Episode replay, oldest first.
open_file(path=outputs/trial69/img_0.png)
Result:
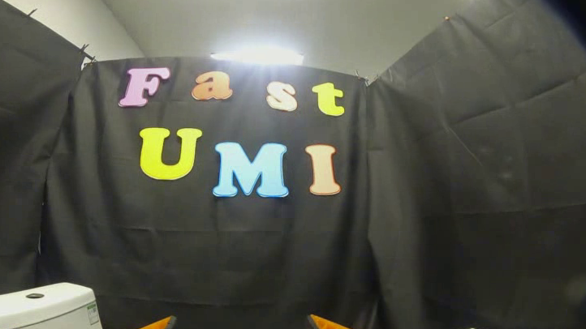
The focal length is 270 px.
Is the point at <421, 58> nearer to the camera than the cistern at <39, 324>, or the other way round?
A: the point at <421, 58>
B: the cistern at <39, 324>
B
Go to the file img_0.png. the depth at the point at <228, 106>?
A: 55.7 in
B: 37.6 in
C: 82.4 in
A
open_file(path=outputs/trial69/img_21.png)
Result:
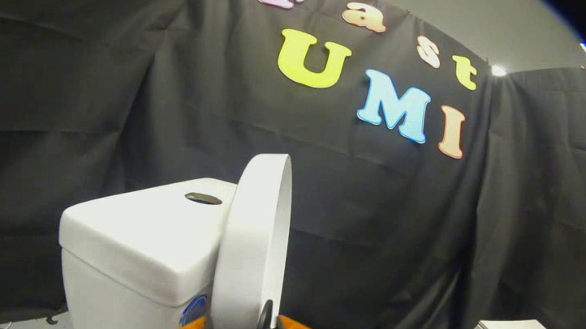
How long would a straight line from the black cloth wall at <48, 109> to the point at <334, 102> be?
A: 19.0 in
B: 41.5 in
B
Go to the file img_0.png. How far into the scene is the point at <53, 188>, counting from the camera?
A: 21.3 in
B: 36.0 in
B
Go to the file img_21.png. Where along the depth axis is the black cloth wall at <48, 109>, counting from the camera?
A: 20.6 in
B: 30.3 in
A
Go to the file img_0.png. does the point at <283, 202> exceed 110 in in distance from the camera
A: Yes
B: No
B
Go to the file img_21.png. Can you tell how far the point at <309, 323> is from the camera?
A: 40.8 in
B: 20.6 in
A
